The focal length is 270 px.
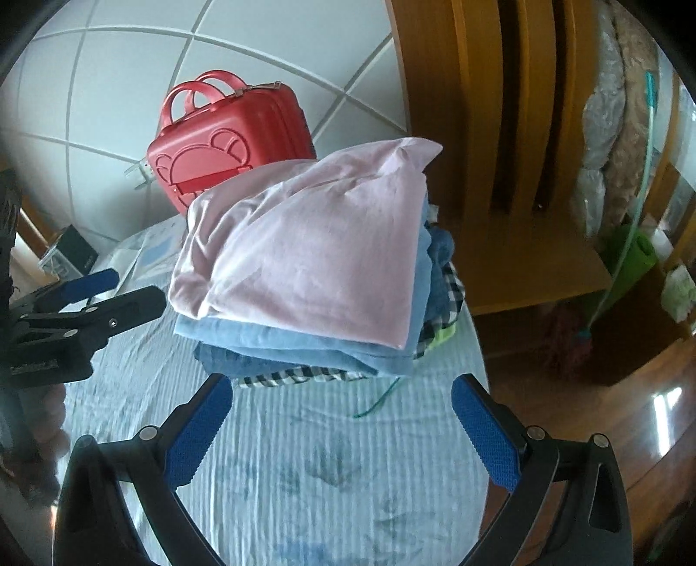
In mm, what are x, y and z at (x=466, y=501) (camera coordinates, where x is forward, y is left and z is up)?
(185, -116, -198)

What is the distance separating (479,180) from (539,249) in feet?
0.874

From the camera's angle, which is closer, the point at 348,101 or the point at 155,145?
the point at 155,145

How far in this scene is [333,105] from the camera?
511 millimetres

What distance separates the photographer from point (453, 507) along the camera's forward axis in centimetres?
18.5

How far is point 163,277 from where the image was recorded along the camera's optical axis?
476mm

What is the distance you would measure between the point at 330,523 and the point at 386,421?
12.6 cm

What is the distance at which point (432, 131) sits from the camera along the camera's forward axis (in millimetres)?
493

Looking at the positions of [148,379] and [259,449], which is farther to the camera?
[148,379]

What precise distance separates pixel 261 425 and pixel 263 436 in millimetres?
13

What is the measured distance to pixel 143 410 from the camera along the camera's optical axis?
0.310 metres

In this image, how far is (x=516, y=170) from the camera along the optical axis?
534mm

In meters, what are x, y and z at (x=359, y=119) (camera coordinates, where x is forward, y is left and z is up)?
(0.541, -0.032, 0.420)

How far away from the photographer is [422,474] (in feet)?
0.692

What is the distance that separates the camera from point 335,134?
1.886ft

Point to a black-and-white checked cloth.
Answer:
[300, 375]

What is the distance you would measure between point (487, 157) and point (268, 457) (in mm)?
689

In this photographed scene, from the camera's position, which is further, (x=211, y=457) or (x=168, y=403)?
(x=168, y=403)
